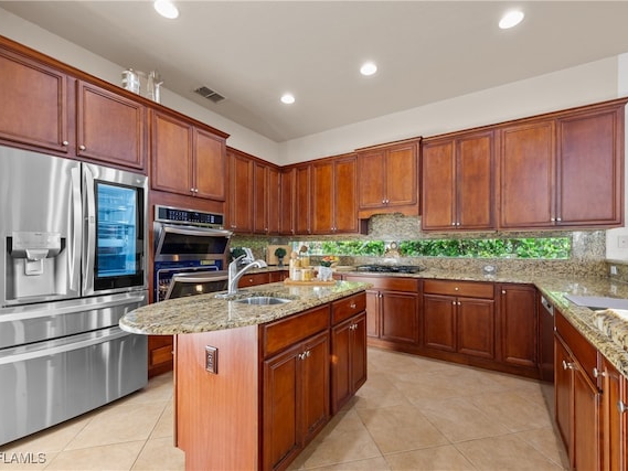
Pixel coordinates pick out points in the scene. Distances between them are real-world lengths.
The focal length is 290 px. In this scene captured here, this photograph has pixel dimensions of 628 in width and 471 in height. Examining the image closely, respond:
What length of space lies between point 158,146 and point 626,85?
14.9 ft

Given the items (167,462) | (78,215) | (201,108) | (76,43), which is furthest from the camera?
(201,108)

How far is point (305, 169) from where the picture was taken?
4623mm

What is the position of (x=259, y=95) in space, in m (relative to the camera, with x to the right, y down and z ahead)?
(-0.66, -1.72, 3.60)

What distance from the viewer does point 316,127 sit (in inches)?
182

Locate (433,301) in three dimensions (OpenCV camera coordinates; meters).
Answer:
(1.33, 0.74, 3.22)

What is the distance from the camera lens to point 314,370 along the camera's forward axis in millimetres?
1791

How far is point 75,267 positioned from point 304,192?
3067 millimetres

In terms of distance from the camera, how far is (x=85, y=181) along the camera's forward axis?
222 cm

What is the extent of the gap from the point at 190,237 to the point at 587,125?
4014 millimetres

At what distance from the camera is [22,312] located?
1.94 meters

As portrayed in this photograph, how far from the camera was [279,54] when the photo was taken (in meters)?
2.81

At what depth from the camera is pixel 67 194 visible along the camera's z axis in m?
2.14

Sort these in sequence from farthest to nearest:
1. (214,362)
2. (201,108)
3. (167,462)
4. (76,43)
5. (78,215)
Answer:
1. (201,108)
2. (76,43)
3. (78,215)
4. (167,462)
5. (214,362)

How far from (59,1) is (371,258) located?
13.3ft

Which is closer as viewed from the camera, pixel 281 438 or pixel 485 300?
pixel 281 438

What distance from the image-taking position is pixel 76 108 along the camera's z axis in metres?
2.27

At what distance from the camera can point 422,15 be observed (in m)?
2.29

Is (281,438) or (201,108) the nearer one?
(281,438)

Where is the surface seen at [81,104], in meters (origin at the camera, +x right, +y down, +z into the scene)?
(-1.78, -1.01, 2.29)

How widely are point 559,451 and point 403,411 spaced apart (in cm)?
95

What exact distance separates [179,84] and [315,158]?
2.22m
